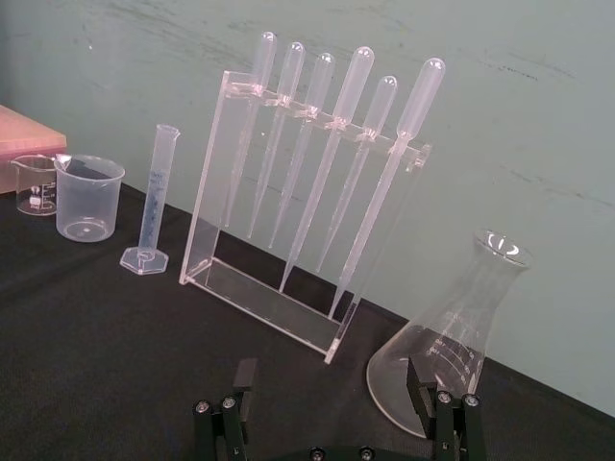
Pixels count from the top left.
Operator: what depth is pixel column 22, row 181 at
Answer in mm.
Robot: 362 millimeters, roughly.
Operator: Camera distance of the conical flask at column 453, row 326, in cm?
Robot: 26.6 centimeters, roughly.
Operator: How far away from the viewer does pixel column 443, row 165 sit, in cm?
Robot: Around 59.1 centimeters.
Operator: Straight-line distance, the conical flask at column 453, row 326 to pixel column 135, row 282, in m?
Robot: Just about 0.263 meters.
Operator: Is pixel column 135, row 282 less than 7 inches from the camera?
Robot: nope
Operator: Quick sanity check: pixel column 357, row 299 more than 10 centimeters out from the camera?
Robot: yep
